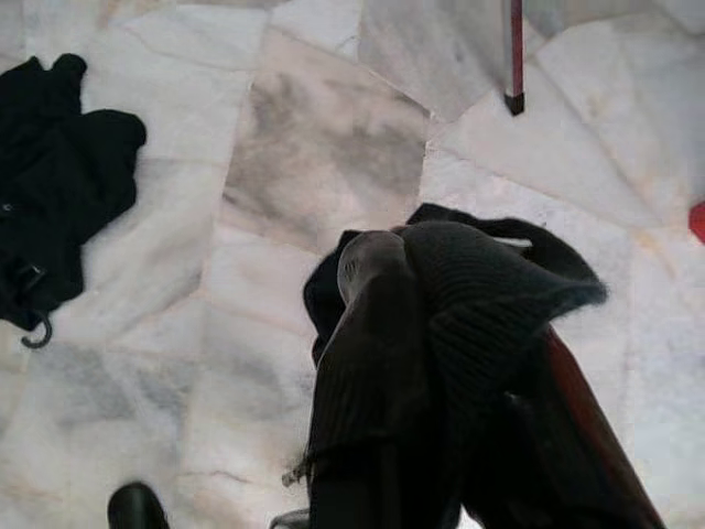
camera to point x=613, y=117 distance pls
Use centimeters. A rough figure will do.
About 74 cm.
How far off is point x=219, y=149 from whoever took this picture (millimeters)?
About 744 mm.
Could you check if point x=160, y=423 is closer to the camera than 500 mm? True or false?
False.
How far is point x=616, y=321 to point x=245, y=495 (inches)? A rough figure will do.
About 23 in.
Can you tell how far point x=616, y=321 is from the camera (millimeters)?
About 660 mm.
